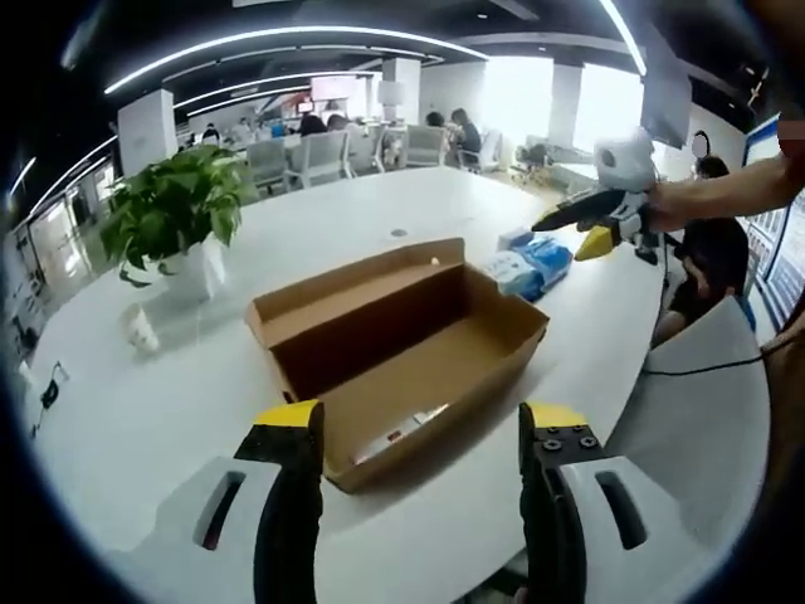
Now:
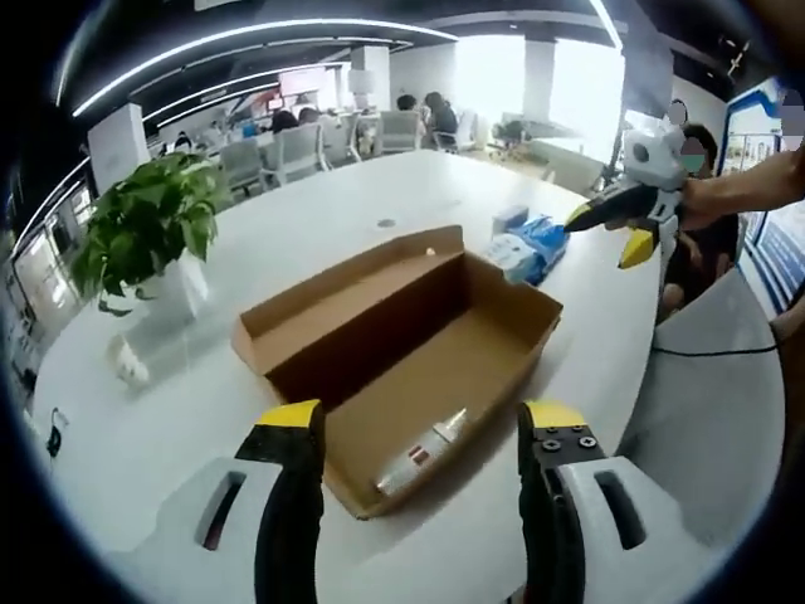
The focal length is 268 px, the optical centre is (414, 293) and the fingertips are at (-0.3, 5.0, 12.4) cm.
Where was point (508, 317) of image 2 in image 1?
[501, 327]
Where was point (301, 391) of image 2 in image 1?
[301, 369]
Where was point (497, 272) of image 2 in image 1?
[492, 284]
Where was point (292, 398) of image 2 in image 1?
[293, 375]
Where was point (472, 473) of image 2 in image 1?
[447, 462]
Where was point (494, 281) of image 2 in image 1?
[490, 292]
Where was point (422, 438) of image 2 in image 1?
[402, 424]
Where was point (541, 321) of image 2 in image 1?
[527, 331]
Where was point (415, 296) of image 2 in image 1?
[415, 298]
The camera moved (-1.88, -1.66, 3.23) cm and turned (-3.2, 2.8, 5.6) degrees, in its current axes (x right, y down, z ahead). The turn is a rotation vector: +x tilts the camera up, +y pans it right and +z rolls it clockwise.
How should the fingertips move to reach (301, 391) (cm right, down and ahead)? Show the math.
In image 1: (301, 369)
Lens distortion: too large to triangulate
Depth ~ 25.2 cm
Right of the camera ~ -12.0 cm
Down from the camera ~ 10.5 cm
Offset = (right, down, depth) - fingertips = (-12.0, 10.5, 25.2) - (-0.3, 5.0, 12.4) = (-11.7, 5.5, 12.8) cm
Between the fingers? no
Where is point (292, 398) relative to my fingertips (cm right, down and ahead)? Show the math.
In image 1: (293, 375)
Lens distortion: too large to triangulate
Depth ~ 24.8 cm
Right of the camera ~ -13.0 cm
Down from the camera ~ 11.2 cm
Offset = (right, down, depth) - fingertips = (-13.0, 11.2, 24.8) - (-0.3, 5.0, 12.4) = (-12.7, 6.2, 12.4) cm
Between the fingers? no
